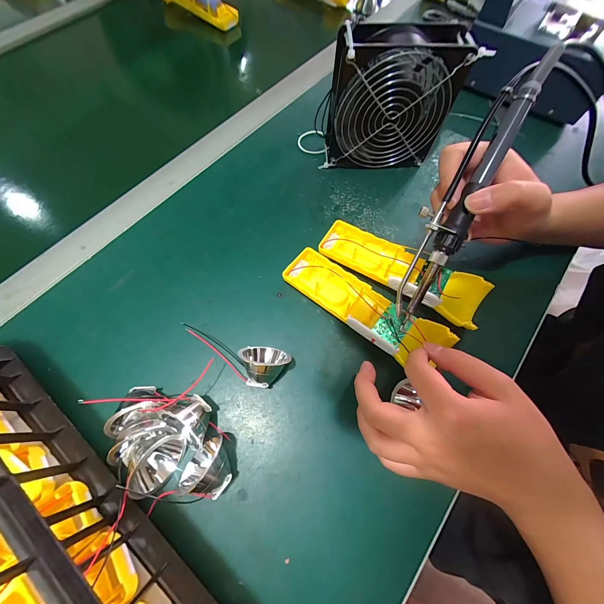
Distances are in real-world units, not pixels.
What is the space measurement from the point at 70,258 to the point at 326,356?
28.4cm

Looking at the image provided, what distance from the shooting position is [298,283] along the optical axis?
272mm

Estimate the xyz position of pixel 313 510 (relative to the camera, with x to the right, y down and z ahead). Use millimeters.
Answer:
(9, 162, 213)

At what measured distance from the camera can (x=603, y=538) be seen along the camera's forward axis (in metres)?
0.161

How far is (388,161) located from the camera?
1.093ft

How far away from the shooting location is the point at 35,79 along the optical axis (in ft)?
2.992

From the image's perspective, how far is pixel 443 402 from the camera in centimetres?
17.6

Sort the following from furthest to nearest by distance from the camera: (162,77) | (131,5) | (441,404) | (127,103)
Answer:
(127,103) > (162,77) > (131,5) > (441,404)

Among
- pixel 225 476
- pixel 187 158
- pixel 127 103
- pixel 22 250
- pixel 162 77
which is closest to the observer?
pixel 225 476

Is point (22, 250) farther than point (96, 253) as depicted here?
Yes

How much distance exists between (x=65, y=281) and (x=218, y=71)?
2.391 ft

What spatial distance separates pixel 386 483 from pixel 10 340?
34.9 centimetres

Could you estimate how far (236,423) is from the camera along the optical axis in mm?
233

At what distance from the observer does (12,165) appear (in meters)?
1.163

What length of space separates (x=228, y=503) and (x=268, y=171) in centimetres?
34.0

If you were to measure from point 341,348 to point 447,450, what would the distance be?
11.2cm

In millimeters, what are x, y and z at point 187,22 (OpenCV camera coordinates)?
(-208, -508, 496)

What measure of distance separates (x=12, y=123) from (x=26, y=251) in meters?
0.577

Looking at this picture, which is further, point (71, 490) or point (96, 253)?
point (96, 253)

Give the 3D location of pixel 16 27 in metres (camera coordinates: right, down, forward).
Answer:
(-0.569, -0.549, 0.545)

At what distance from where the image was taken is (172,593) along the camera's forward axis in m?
0.182

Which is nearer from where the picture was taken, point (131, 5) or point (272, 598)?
point (272, 598)

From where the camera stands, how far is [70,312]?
0.265m
